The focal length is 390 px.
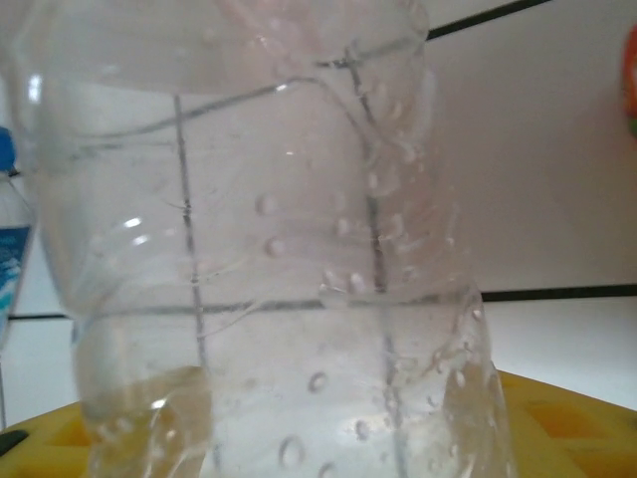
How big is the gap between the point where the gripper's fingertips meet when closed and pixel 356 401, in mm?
70

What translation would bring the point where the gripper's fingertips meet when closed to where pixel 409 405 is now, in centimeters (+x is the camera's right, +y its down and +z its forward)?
(3.2, 2.7, 5.4)

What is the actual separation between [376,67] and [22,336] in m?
0.294

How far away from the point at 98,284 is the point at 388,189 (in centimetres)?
17.5

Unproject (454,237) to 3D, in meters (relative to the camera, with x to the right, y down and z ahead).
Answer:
(0.050, -0.002, 0.145)

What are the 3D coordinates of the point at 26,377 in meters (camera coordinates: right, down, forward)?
(-0.205, 0.095, 0.274)

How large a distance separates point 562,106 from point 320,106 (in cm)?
8.9

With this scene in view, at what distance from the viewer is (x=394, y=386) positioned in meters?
0.149

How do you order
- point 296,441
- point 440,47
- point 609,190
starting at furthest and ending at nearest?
point 296,441 → point 440,47 → point 609,190

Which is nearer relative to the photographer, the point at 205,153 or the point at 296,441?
the point at 296,441

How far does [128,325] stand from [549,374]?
0.654 feet

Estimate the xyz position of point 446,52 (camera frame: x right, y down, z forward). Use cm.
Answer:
(4.8, -7.1, 14.5)

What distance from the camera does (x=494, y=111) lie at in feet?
0.456

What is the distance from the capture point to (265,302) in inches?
7.01

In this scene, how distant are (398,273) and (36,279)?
250 millimetres

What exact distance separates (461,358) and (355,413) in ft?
0.156

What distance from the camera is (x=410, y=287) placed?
0.149 m

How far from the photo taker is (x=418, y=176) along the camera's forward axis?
0.489 feet

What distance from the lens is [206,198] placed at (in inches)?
7.58

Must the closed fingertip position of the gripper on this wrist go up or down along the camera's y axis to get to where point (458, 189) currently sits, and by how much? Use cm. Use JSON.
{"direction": "up", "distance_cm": 5.4}

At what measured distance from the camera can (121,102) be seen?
0.712ft

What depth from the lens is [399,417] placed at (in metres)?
0.149

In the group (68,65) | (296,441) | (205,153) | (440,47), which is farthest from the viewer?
(68,65)

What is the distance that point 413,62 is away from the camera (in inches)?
5.89

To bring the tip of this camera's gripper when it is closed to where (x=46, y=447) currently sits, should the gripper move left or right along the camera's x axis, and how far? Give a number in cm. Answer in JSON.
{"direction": "left", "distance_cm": 4.4}

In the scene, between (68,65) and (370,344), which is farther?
(68,65)
